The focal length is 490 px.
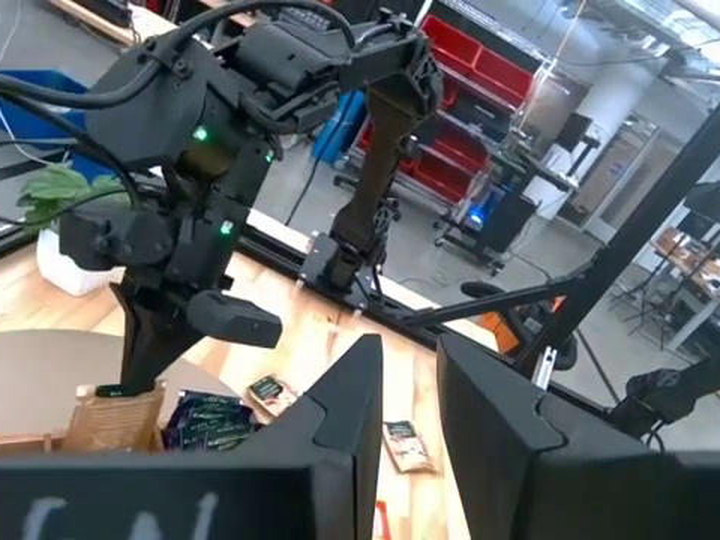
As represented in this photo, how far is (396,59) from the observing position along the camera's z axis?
0.462 meters

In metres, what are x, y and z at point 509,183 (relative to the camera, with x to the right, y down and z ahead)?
(1.201, -0.693, 3.895)

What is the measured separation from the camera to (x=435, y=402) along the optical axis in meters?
0.711

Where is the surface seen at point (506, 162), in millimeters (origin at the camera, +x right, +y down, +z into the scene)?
(1163, -852, 3849)

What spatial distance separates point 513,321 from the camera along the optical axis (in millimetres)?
2195

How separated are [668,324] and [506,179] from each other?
2493 mm

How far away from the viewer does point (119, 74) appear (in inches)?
10.39

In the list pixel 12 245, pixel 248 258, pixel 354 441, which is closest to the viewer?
pixel 354 441

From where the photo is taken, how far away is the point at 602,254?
743 mm

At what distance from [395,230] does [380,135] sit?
10.885 feet

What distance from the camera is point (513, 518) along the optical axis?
0.065 metres

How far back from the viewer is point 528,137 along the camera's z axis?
4156 millimetres

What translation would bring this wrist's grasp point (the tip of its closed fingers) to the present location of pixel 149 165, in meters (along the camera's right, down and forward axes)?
(-0.125, -0.076, 0.153)

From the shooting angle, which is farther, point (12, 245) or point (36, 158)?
point (36, 158)

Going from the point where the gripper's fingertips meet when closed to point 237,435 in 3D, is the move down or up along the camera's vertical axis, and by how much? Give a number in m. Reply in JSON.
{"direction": "down", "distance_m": 0.117}

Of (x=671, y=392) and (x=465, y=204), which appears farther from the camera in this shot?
(x=465, y=204)

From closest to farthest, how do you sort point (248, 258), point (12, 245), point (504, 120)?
1. point (12, 245)
2. point (248, 258)
3. point (504, 120)

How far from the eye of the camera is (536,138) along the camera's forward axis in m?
4.190

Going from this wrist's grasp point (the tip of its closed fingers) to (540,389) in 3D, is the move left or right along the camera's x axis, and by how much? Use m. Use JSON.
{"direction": "right", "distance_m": 0.017}

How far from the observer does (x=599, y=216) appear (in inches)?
189.71

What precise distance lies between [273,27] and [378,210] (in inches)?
15.76

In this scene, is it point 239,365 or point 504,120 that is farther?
point 504,120

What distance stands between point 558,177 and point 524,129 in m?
0.654

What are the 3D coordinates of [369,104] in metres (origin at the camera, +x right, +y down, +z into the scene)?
(0.012, -0.195, 0.573)

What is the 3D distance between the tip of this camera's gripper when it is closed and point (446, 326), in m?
0.796

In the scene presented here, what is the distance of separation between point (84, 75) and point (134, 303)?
139.11 inches

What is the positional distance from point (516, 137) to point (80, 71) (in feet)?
10.676
